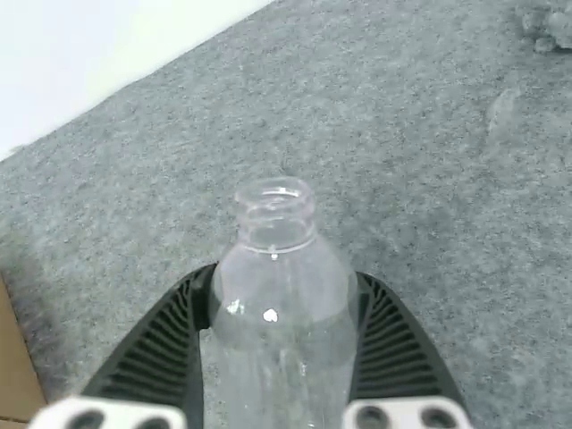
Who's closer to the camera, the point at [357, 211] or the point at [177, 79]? the point at [357, 211]
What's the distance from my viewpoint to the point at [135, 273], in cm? 29.9cm
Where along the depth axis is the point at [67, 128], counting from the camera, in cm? 39.8cm
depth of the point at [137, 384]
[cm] 8.5cm
